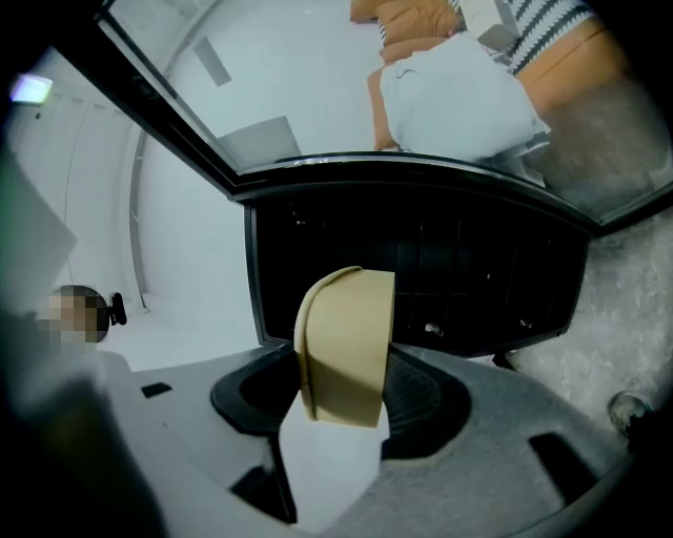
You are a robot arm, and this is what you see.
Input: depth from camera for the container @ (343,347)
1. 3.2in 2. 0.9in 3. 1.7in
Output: 1
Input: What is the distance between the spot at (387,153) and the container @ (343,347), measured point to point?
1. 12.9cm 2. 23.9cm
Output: 2
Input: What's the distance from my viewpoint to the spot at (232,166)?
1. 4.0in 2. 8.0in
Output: 2
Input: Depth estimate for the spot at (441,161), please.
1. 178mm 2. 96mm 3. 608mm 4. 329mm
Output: 1
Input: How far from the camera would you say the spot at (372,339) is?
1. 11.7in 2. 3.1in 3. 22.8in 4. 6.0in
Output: 2
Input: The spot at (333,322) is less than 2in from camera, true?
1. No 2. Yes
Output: 1
